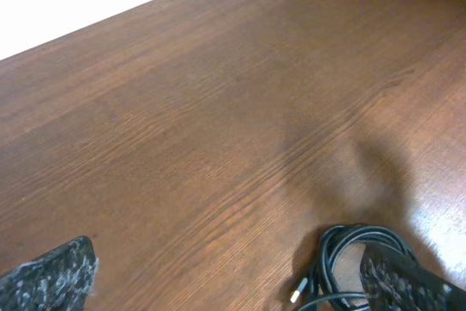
Where do I need to move, side to side and up and down, to be pointing at the small plug?
A) left: 8cm / down: 19cm
B) left: 8cm / up: 19cm
C) right: 8cm / down: 19cm
D) right: 8cm / up: 19cm
C)
In this picture, how far from the camera is the small plug?
A) 18cm
B) 31cm
B)
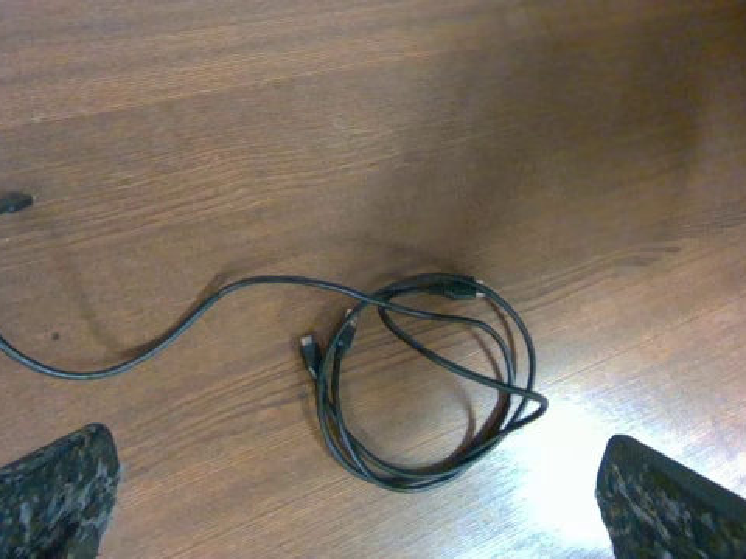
In this picture, how far from the camera is the small plug at 13,202?
A) 37cm
B) 131cm
C) 69cm
D) 247cm
A)
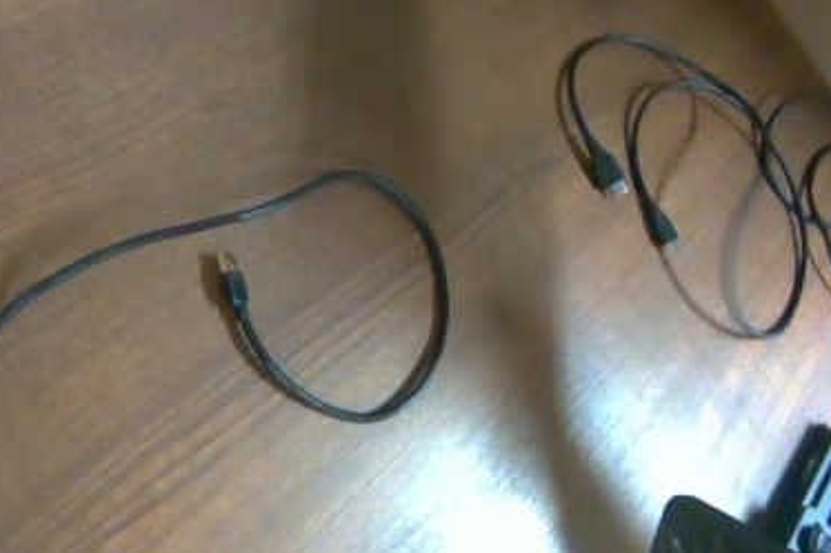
In this picture, how far from the camera is the small plug at 229,276?
A) 42cm
B) 20cm
A)
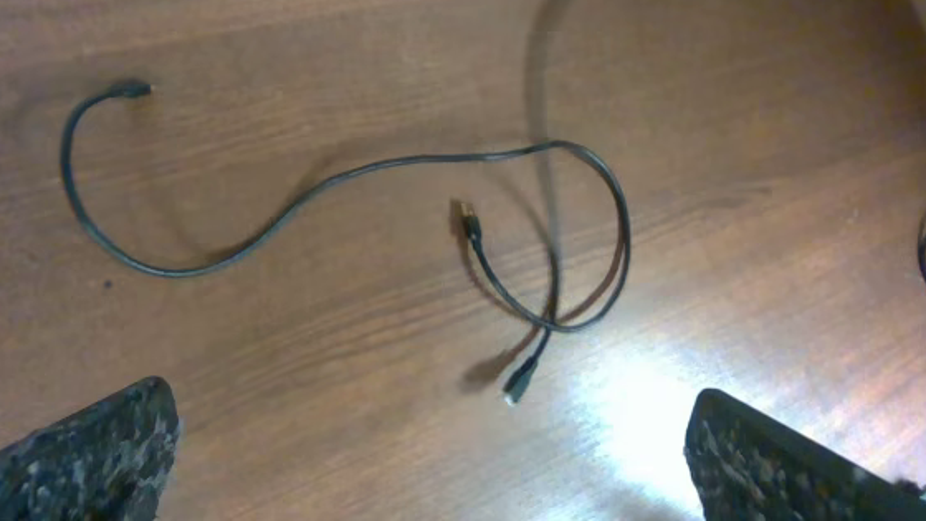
In this picture, how far from the camera is the small plug at 516,386?
A) 43cm
B) 28cm
A)
